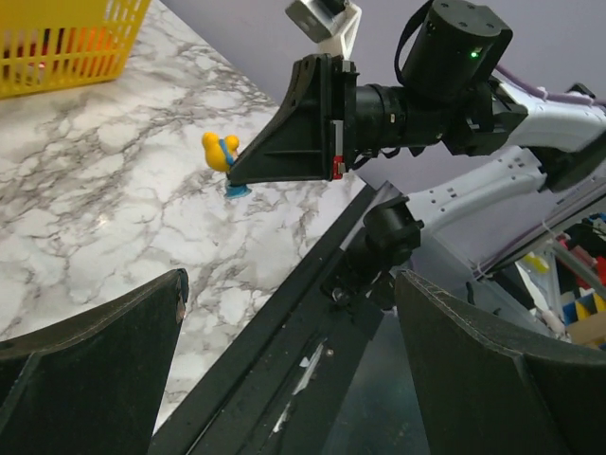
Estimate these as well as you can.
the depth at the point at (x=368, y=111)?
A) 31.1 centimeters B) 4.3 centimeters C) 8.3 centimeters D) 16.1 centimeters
A
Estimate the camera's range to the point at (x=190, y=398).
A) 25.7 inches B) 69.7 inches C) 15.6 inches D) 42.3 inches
C
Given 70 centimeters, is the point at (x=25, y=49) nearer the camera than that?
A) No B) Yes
B
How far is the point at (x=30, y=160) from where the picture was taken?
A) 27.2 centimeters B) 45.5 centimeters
B
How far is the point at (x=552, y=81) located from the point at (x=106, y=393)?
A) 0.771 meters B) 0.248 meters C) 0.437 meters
A
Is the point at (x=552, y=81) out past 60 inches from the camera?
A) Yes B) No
B
